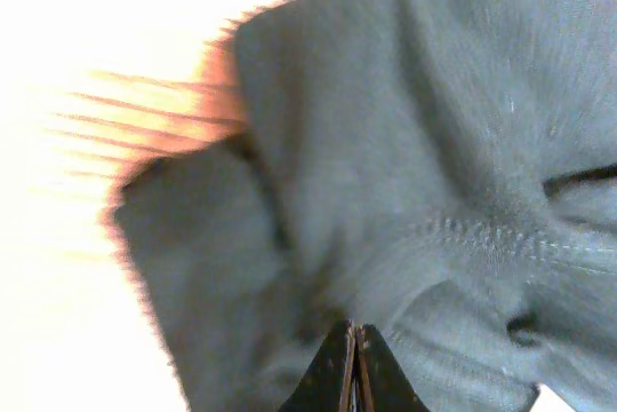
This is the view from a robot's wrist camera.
Going by the picture from the wrist, should the gripper shift up or shift down to point at the grey garment at (354, 210)? Tell me briefly. -> Up in the wrist-cam view.
How much approach distance remains between the fingertips and the grey garment at (354, 210)? Tell me briefly. -> About 3.2 centimeters.
